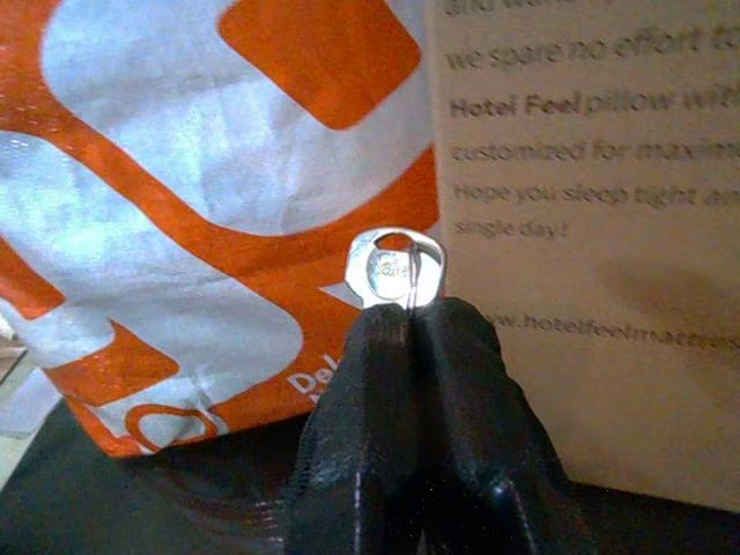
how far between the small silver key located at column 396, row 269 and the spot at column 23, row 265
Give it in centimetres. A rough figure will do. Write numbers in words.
Twenty-one centimetres

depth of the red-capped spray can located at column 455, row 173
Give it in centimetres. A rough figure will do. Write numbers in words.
Red-capped spray can not found

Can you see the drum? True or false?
False

